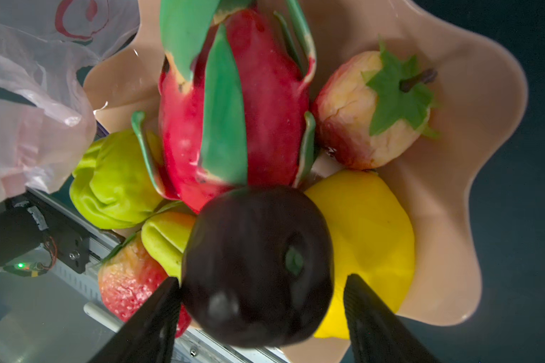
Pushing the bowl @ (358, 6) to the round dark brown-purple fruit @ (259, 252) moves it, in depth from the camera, closer
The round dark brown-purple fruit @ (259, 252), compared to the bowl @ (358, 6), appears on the left side in the image.
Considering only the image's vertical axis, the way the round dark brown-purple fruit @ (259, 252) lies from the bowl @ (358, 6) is down.
